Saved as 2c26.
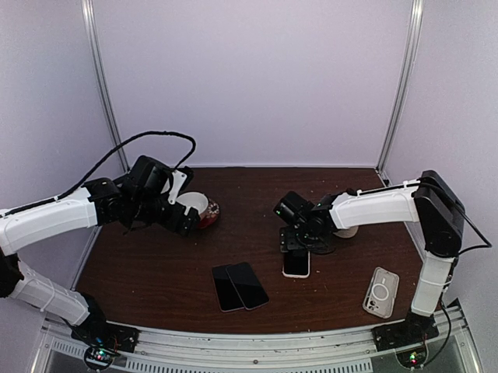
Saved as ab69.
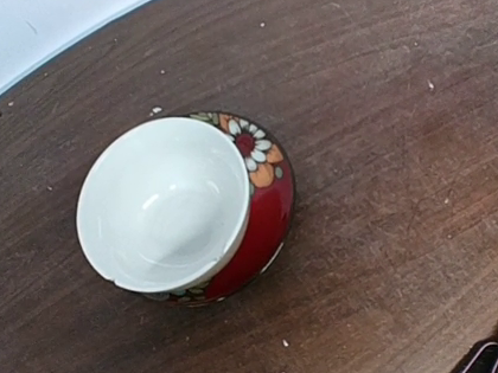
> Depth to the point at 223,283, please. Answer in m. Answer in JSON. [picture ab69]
{"value_m": 0.253}
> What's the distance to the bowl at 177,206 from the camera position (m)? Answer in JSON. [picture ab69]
{"value_m": 0.291}
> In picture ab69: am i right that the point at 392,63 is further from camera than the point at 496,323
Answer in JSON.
{"value": true}
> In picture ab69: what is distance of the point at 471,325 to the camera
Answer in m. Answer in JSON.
{"value_m": 0.236}
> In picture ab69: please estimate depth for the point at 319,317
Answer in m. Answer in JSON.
{"value_m": 0.262}
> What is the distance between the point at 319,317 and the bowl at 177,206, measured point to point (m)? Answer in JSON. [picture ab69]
{"value_m": 0.129}
